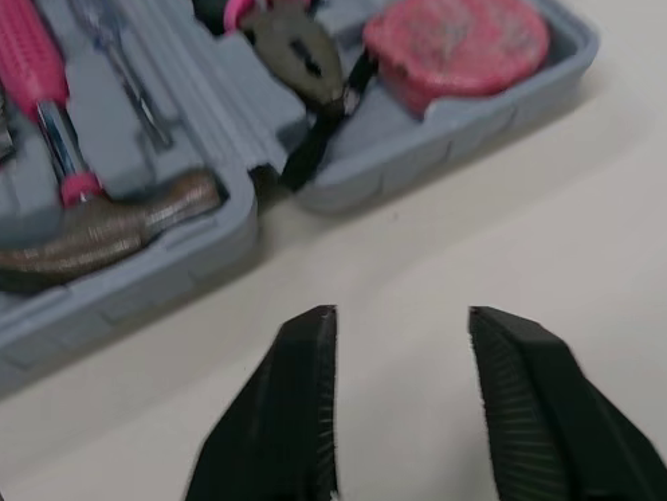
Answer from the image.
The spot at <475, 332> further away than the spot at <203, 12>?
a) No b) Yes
a
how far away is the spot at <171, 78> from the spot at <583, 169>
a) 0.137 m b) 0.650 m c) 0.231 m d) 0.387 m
a
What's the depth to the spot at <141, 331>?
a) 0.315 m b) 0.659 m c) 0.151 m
c
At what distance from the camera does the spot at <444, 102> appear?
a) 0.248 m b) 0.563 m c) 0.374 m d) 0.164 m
d
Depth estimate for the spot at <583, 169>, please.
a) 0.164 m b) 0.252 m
a
